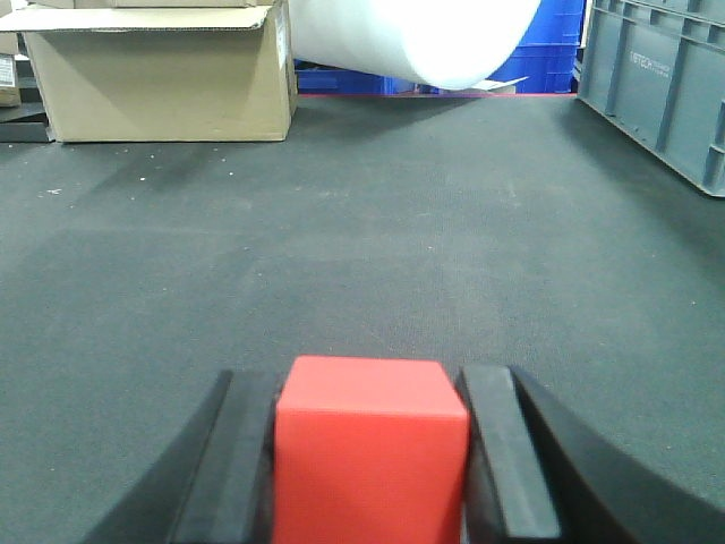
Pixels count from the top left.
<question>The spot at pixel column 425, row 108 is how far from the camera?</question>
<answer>Approx. 48.7 in.</answer>
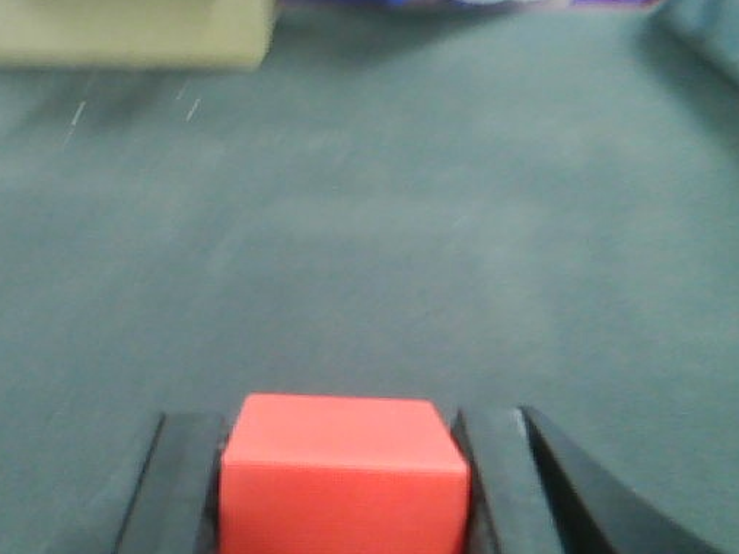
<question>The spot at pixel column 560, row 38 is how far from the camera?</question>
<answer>Approx. 43.2 in.</answer>
